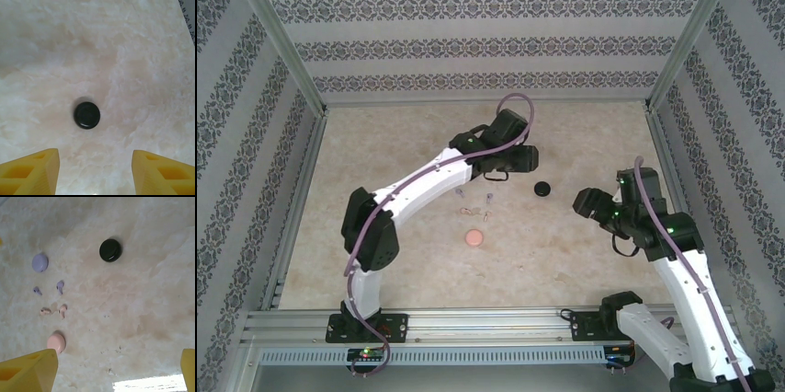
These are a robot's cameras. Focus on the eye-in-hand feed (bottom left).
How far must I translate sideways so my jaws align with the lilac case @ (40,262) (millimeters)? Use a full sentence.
The off-center distance of the lilac case @ (40,262) from the gripper centerline is 206 mm left.
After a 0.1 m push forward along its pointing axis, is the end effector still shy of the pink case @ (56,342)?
Yes.
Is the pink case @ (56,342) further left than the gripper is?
Yes.
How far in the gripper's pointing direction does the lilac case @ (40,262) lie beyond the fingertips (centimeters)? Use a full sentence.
The remaining forward travel before the fingers are even with the lilac case @ (40,262) is 34.8 cm.
